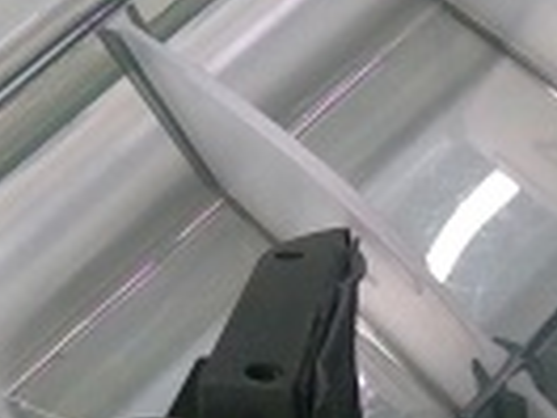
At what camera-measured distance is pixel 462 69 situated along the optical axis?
14.9 cm

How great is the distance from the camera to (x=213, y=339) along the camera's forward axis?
13.9 cm

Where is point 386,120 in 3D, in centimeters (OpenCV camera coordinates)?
(1.8, -1.4, 14.8)

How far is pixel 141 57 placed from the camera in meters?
0.117

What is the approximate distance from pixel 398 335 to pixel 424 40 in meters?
0.053

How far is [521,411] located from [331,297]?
0.91 inches

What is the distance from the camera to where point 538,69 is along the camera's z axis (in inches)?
5.69

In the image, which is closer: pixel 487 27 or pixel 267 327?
pixel 267 327

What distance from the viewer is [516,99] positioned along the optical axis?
144 mm

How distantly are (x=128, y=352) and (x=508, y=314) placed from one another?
5.7 centimetres

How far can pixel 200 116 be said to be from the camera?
0.123m

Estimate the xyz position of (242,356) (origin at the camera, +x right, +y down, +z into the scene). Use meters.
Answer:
(-0.003, 0.012, 0.075)

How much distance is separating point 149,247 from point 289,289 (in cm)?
6.6

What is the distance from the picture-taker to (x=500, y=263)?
13.2 centimetres

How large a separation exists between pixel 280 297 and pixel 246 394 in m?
0.016

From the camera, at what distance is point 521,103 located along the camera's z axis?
0.143 metres

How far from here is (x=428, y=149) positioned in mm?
144

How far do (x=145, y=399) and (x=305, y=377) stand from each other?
69 millimetres

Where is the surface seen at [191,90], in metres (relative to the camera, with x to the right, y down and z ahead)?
(-0.010, -0.014, 0.116)
